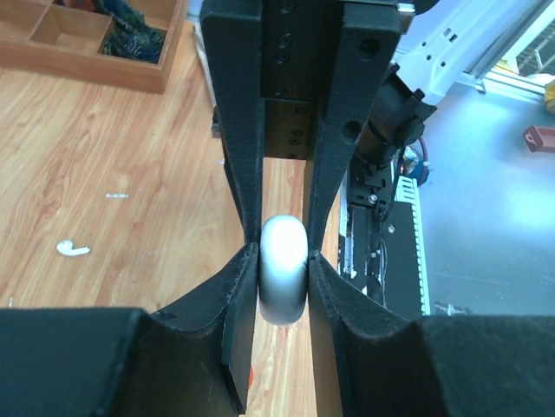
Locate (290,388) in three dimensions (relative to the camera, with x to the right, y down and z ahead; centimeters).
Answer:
(0.8, 19.3, 36.7)

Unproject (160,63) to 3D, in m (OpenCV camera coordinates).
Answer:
(-0.174, -0.211, 0.481)

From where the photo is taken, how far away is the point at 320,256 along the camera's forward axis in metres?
0.129

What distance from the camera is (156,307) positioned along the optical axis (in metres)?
0.375

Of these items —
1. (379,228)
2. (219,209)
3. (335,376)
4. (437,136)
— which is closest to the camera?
(335,376)

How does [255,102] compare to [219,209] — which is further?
[219,209]

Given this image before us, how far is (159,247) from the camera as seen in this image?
0.408 metres

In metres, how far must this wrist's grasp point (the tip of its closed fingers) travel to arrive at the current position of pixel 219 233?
0.295

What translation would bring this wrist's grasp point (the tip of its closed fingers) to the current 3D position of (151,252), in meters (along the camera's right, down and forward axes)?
(-0.156, 0.030, 0.254)

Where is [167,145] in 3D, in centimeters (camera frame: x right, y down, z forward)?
(-16.3, -9.3, 47.7)

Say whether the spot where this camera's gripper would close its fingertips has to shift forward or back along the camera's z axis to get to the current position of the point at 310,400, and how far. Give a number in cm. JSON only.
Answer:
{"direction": "forward", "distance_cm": 21.6}

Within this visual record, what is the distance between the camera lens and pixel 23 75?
0.479 metres

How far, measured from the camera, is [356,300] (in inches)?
3.45

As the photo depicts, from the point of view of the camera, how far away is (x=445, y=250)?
0.496m

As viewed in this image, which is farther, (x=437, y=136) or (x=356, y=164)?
(x=437, y=136)

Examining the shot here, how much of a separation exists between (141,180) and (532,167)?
2.245 ft

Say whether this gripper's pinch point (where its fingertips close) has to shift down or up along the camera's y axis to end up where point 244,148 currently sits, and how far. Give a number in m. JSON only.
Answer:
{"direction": "up", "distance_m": 0.045}

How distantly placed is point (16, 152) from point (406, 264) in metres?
0.530

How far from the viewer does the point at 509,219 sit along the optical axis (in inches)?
21.86

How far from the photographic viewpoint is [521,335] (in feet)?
0.106

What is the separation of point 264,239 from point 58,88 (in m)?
0.501

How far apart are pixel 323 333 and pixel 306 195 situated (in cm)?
9.2

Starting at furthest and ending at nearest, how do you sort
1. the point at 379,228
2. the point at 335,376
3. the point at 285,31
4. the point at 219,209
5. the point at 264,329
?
the point at 379,228 → the point at 219,209 → the point at 264,329 → the point at 285,31 → the point at 335,376

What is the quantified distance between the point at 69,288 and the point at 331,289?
0.370 meters

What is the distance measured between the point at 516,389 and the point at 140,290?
1.317ft

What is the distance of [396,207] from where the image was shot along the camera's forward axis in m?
0.510

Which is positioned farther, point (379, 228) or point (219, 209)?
point (379, 228)
